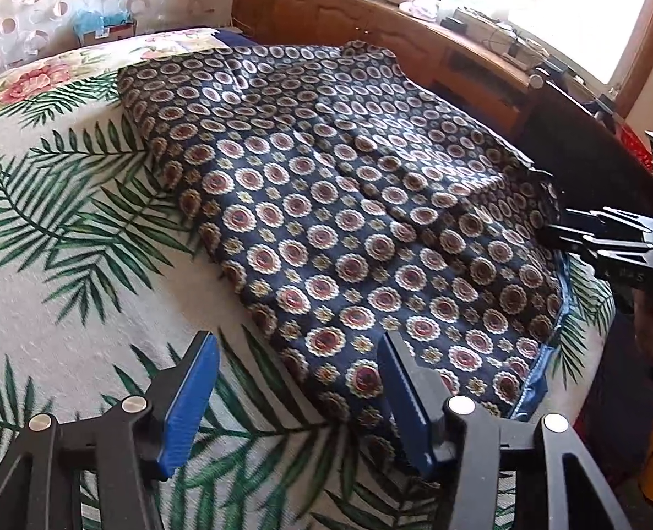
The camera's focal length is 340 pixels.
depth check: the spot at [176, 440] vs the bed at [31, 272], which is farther bed at [31, 272]
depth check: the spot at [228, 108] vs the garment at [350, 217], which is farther spot at [228, 108]
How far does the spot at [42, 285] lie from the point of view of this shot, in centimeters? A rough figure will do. 12
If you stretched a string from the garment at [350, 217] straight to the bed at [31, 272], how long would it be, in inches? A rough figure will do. 7
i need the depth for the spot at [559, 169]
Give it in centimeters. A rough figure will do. 59
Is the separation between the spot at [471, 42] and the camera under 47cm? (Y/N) N
